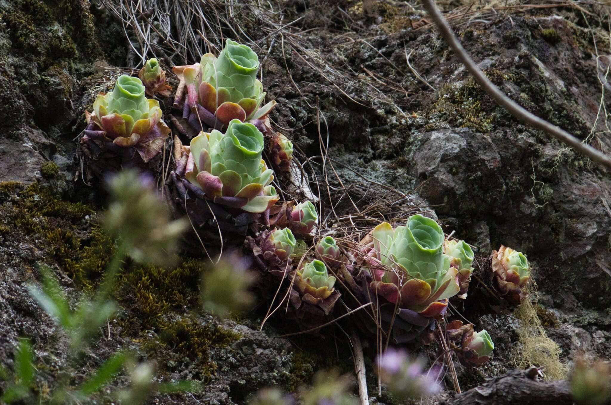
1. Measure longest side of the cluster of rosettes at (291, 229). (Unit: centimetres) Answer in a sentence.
Tip to tip, the cluster of rosettes at (291, 229) measures about 47.6cm.
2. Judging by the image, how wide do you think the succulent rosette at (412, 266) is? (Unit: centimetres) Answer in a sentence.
A gripper closing on the succulent rosette at (412, 266) needs an opening of about 11.0cm.
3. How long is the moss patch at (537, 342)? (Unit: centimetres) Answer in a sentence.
The object referred to as the moss patch at (537, 342) is roughly 10.4cm long.
